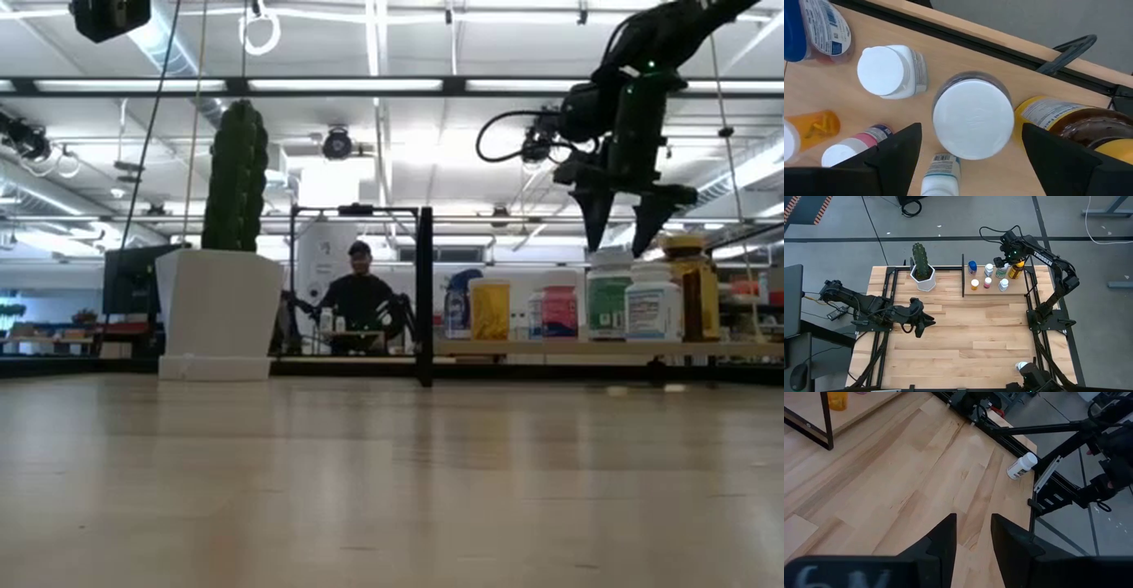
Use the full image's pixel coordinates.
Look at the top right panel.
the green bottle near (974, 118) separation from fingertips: 0.8 cm.
